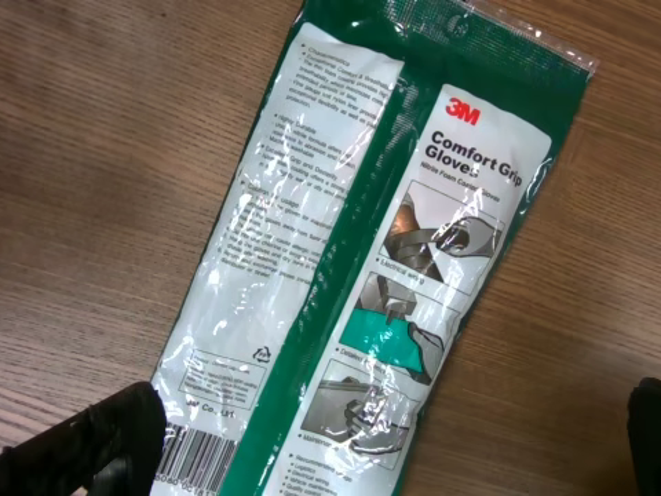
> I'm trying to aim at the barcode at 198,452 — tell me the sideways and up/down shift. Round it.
Left by 0.10 m, then down by 0.11 m.
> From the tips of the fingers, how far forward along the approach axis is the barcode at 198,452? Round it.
Roughly 0.08 m.
